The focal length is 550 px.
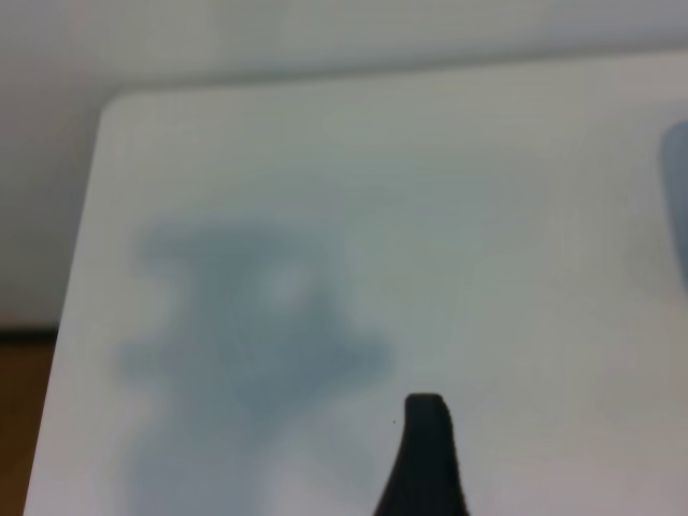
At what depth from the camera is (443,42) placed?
605mm

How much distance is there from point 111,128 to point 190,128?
0.094 meters

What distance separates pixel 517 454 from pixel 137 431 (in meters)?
0.326

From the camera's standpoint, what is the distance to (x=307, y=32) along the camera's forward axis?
58.8 cm

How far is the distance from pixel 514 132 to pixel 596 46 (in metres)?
0.144

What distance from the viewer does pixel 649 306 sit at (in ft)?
1.636

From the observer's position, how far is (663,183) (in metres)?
0.545

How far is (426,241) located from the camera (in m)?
0.551

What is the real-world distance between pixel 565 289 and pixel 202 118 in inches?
16.89

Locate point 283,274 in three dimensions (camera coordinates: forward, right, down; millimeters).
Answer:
(554, -67, 31)

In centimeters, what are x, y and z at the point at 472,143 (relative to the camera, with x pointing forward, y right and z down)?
(58.8, 12.8, -10.6)

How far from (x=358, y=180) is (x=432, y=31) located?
0.579 feet

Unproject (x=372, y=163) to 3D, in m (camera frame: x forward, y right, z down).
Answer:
(0.593, 0.023, -0.085)

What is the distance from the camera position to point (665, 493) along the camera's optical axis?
1.441 ft

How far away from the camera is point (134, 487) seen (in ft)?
1.534

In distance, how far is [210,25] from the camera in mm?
574

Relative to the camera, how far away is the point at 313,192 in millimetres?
588

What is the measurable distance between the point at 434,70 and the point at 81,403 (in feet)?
1.628
